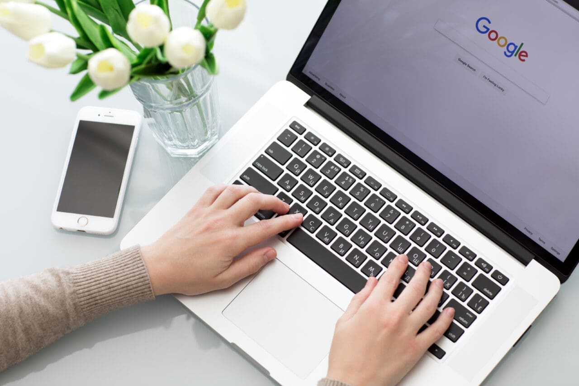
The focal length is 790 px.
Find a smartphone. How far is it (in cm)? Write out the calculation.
Location: (96, 170)
Opposite edges: (78, 231), (115, 109)
Size in the image = √((115 − 78)² + (231 − 109)²) = 127 px
Real size ≈ 13.0 cm
Distance = focal length × real size ÷ size in the image = 790 × 13.0 ÷ 127 = 80.9 cm
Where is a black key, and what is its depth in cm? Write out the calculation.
Location: (327, 260)
Opposite edges: (291, 233), (363, 287)
Size in the image = √((363 − 291)² + (287 − 233)²) = 90 px
Real size ≈ 8.4 cm
Distance = focal length × real size ÷ size in the image = 790 × 8.4 ÷ 90 = 73.7 cm
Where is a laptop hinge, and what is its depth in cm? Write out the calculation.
Location: (420, 178)
Opposite edges: (310, 98), (531, 260)
Size in the image = √((531 − 310)² + (260 − 98)²) = 274 px
Real size ≈ 26.4 cm
Distance = focal length × real size ÷ size in the image = 790 × 26.4 ÷ 274 = 76.1 cm
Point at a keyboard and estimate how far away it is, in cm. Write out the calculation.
Location: (367, 225)
Opposite edges: (256, 155), (488, 306)
Size in the image = √((488 − 256)² + (306 − 155)²) = 277 px
Real size ≈ 26.2 cm
Distance = focal length × real size ÷ size in the image = 790 × 26.2 ÷ 277 = 74.7 cm
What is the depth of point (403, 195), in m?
0.767
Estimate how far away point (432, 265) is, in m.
0.739
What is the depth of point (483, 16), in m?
0.691
